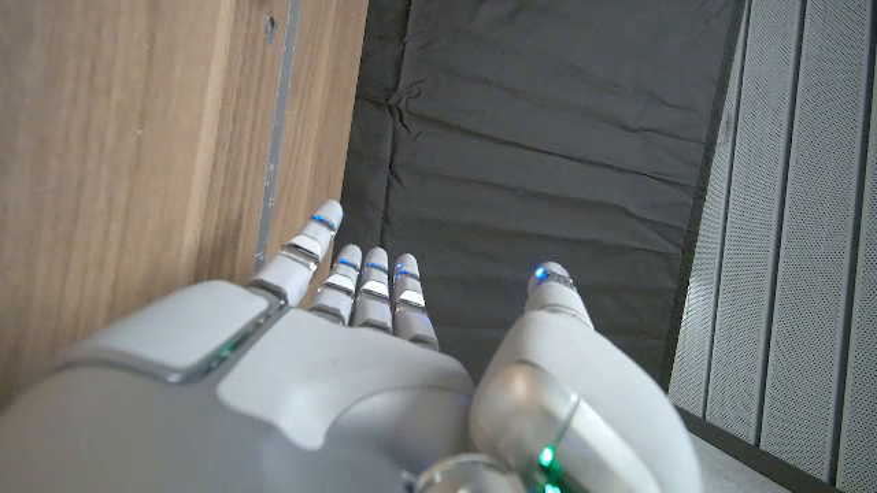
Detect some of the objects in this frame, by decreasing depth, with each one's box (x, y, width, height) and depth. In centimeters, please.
grey perforated metal panel: [669, 14, 78, 404], 143.0 cm
grey perforated metal panel: [706, 0, 96, 442], 126.0 cm
black fabric sheet: [337, 0, 399, 378], 65.3 cm
brown wooden panel: [267, 0, 100, 255], 33.0 cm

